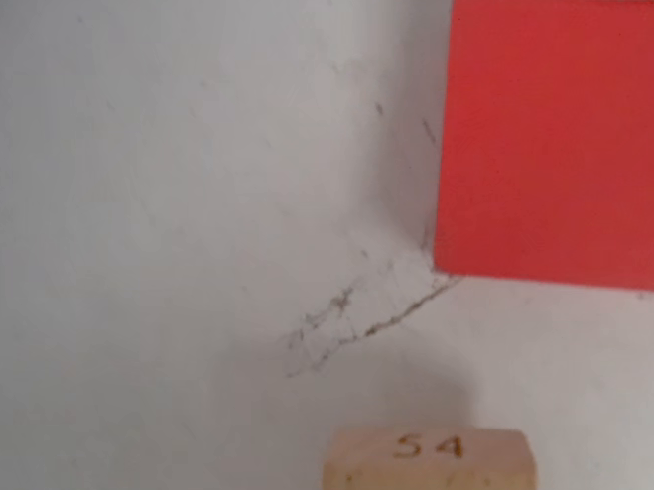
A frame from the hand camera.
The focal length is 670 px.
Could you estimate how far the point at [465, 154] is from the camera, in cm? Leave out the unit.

8

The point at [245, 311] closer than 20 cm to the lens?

yep

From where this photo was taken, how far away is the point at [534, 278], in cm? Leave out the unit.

8

